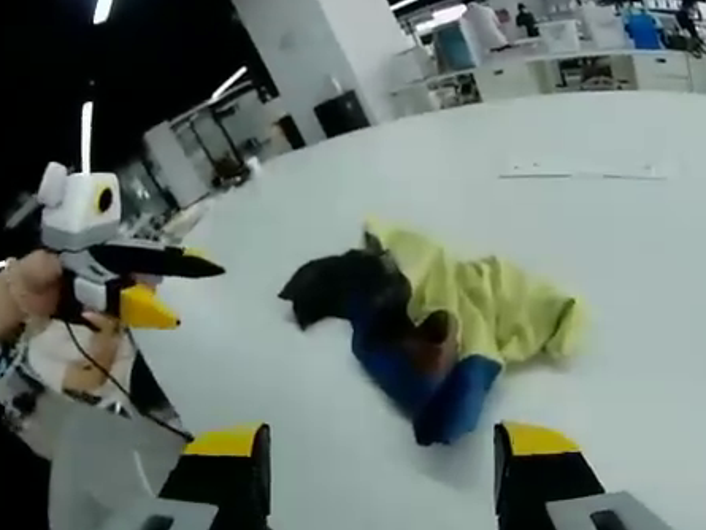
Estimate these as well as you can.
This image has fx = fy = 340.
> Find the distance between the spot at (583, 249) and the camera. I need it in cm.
Looks like 30.3 centimeters.
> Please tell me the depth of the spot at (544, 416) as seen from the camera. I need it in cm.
19.6 centimeters from the camera.
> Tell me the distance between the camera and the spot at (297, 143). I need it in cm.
Looks like 366.2 centimeters.
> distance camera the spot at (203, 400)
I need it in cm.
Looks like 38.9 centimeters.
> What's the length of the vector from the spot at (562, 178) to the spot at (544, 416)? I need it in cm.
38.4 centimeters or so.
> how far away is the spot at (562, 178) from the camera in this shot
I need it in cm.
Its depth is about 43.1 centimeters.
